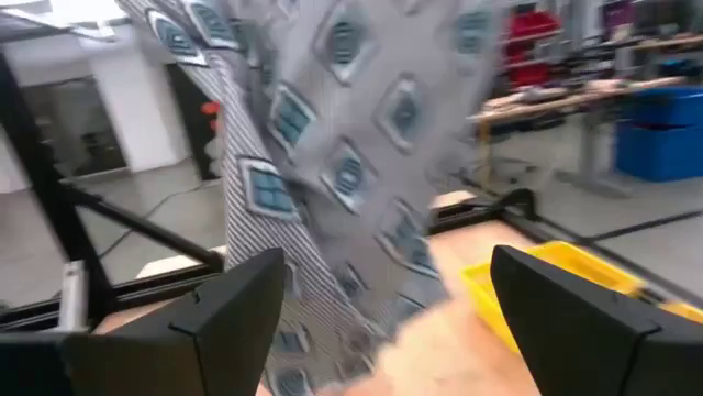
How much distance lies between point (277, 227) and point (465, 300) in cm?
42.9

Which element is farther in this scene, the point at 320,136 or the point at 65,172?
the point at 65,172

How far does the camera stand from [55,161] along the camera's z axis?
53.3 cm

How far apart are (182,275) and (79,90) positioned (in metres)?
4.500

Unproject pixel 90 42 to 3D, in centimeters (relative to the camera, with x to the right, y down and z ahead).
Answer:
(-288.0, -172.3, 388.7)

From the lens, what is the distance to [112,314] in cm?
60.2

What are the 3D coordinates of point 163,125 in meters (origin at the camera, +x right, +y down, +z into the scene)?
(-2.338, -0.904, 4.378)

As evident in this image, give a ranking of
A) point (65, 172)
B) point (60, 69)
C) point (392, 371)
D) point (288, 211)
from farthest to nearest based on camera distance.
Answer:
point (60, 69), point (65, 172), point (392, 371), point (288, 211)

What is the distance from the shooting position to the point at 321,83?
13.3 cm

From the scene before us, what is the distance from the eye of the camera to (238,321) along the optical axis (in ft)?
0.245

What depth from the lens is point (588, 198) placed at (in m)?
2.655

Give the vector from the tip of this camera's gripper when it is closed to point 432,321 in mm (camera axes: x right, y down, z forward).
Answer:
(92, 140, 352)

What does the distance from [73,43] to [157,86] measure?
88.2 cm

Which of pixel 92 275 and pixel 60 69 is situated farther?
pixel 60 69

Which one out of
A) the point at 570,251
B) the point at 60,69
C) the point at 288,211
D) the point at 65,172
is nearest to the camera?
the point at 288,211

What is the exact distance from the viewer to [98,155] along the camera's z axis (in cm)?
421.2

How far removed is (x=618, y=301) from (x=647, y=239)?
258.1cm

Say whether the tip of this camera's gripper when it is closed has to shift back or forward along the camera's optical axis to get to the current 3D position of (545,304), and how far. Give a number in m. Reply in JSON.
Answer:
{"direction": "back", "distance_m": 0.028}

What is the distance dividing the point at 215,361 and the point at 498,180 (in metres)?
3.319

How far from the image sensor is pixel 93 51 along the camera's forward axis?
393.2cm

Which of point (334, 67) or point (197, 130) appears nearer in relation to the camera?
point (334, 67)

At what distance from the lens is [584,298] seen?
2.80 inches

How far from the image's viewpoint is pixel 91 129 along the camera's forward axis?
4.105 meters

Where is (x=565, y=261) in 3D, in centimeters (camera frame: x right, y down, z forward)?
(27.6, 8.0, 46.1)

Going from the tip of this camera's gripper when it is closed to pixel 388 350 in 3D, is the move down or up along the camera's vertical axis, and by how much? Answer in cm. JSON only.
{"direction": "down", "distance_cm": 16.1}

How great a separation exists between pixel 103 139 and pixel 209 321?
5.094 metres

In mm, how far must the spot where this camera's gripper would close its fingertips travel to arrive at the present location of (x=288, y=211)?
41
